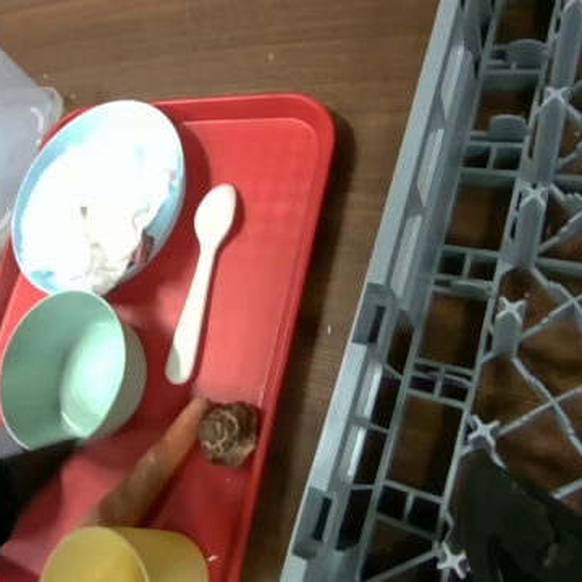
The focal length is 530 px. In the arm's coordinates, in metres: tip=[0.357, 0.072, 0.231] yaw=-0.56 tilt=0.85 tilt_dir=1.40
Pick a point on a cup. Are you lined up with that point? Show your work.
Cup: at (73, 366)
Where the gripper would land if lowered straight down: (396, 479)
Offset right in the picture: about -0.238 m
Offset up in the picture: about 0.082 m
Picture right, in the arm's axes = (cos(yaw), sin(yaw)) = (cos(-0.56), sin(-0.56)) = (0.847, -0.531)
Picture up, in the arm's axes = (-sin(yaw), cos(yaw)) = (0.531, 0.847)
Move = offset right * picture right + offset up * picture up = -0.238 * (0.847, -0.531) + 0.082 * (0.531, 0.847) = (-0.158, 0.196) m
Target = tip + move = (0.357, 0.072) + (-0.158, 0.196) = (0.199, 0.268) m
Length of the move = sqrt((-0.158)^2 + 0.196^2) = 0.252 m
Lined up (within 0.02 m)? 0.252 >= 0.02, so no
